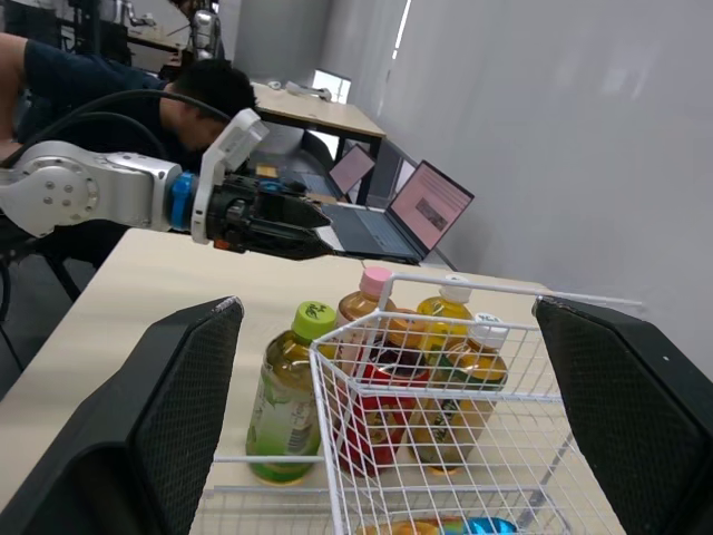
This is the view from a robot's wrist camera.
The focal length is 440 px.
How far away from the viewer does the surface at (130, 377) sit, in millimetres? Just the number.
64
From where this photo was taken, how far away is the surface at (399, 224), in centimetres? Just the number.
120.2
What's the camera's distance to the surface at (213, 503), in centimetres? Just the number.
33.9
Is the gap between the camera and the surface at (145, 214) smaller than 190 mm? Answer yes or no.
no
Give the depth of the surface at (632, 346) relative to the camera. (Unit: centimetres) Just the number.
7.0
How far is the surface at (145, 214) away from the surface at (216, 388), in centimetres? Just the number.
31.9
